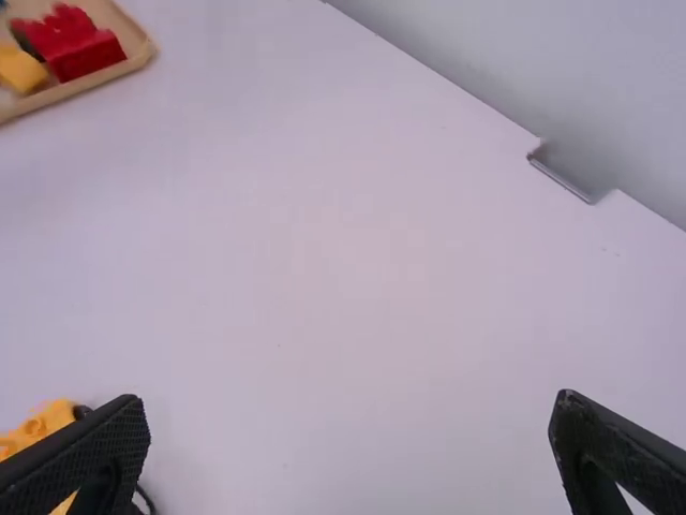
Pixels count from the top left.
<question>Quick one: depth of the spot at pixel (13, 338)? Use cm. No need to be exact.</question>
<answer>Maybe 26 centimeters.</answer>
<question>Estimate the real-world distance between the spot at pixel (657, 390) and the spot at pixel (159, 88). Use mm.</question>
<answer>Around 456 millimeters, point to point.</answer>
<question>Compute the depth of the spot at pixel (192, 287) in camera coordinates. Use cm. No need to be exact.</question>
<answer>About 28 centimeters from the camera.</answer>
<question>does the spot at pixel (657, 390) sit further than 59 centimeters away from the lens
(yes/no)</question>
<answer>No</answer>
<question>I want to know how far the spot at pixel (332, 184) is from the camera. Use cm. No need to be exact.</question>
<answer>Depth: 33 centimeters.</answer>
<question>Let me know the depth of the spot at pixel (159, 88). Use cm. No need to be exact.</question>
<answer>40 centimeters from the camera.</answer>
